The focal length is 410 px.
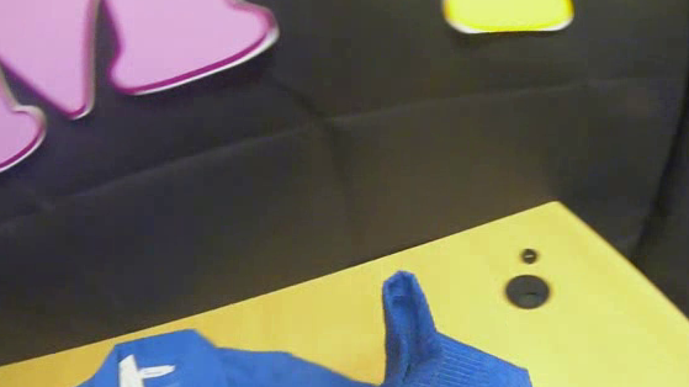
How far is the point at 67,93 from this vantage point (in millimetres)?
300

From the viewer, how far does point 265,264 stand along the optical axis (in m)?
0.493

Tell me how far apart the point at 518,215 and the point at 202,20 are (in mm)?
509

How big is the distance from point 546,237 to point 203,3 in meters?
0.526

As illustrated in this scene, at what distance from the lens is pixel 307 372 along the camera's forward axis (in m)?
0.373

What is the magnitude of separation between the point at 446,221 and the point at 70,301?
0.555m

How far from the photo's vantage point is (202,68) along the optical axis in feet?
1.088

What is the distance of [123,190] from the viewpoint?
1.254 ft

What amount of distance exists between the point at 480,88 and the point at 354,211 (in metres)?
0.223

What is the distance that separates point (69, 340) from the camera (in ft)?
1.619

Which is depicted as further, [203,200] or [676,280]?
[676,280]

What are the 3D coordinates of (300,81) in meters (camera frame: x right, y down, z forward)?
(-0.043, -0.123, 0.368)

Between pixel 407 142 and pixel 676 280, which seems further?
pixel 676 280

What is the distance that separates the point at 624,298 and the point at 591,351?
103mm

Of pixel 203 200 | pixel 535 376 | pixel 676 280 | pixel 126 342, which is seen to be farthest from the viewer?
pixel 676 280

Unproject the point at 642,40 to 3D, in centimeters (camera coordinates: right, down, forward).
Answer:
(43.2, -29.1, 42.9)

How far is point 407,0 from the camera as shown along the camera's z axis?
345 mm

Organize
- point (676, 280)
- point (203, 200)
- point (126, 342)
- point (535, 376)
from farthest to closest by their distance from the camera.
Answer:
point (676, 280)
point (126, 342)
point (203, 200)
point (535, 376)

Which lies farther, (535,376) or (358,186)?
(358,186)

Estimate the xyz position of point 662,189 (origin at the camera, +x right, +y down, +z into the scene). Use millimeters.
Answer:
(645, -43, 621)

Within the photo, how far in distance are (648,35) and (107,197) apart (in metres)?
0.771

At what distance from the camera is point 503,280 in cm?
45.2

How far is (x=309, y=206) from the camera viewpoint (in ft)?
1.496
